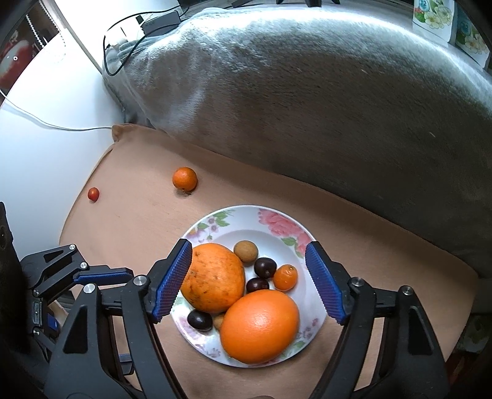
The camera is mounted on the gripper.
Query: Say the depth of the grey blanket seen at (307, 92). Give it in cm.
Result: Depth: 10.4 cm.
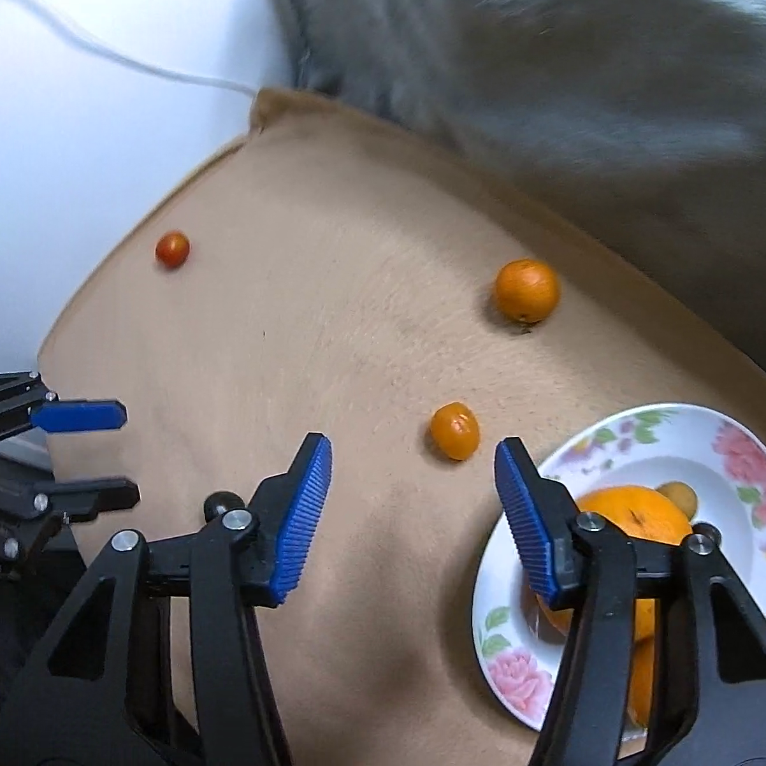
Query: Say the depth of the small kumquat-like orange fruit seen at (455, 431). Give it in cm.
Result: Depth: 18.6 cm.
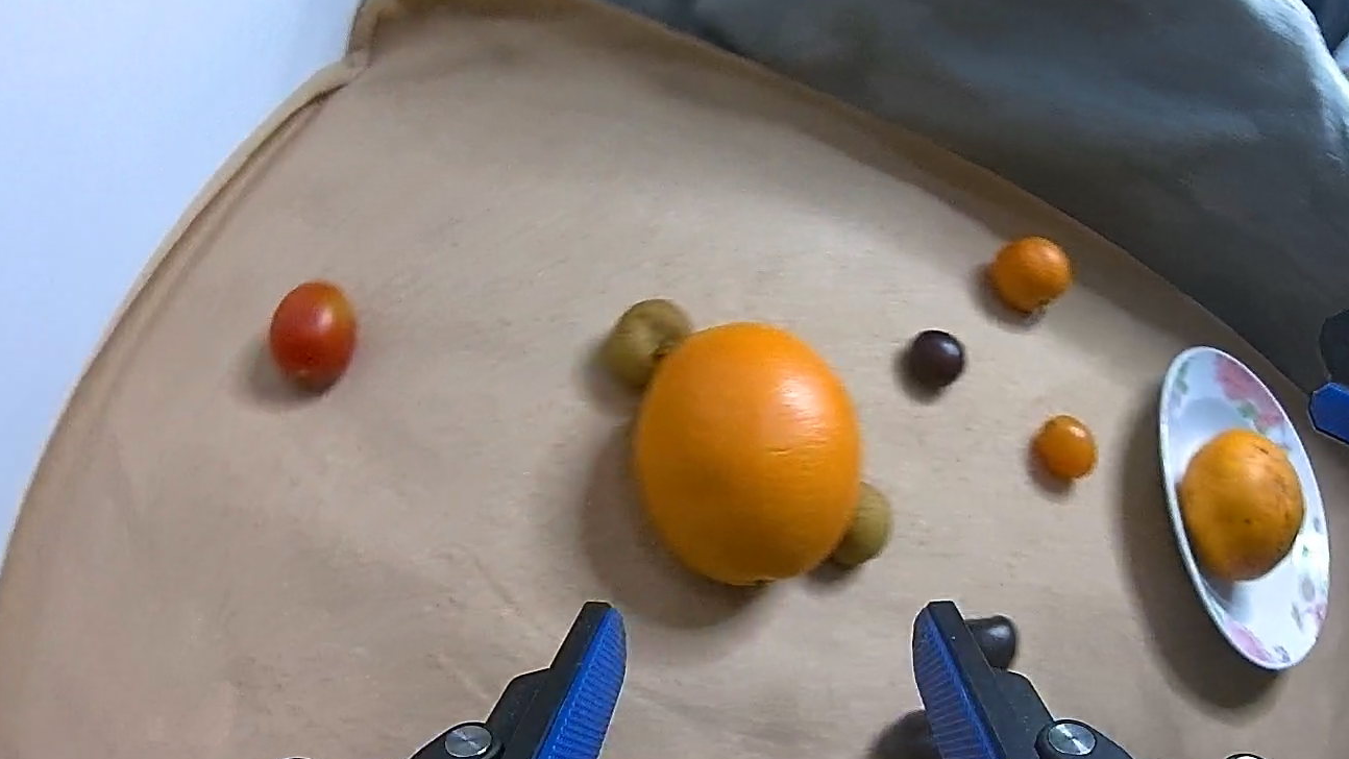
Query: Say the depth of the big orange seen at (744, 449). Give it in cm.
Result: Depth: 15.3 cm.
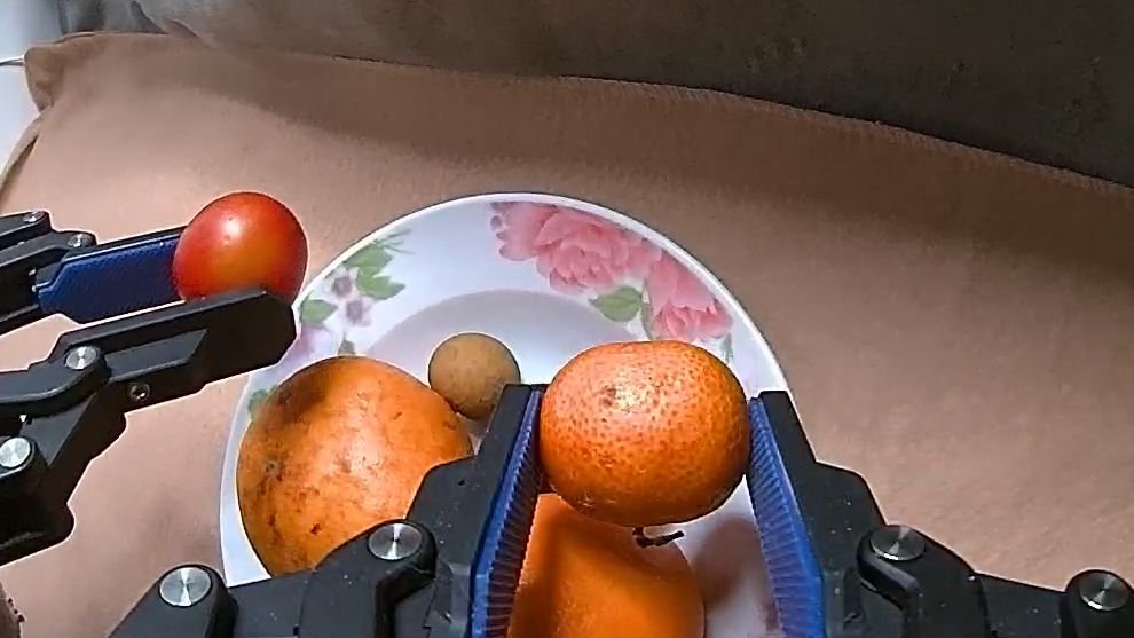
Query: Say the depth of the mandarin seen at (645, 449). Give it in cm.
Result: Depth: 10.1 cm.
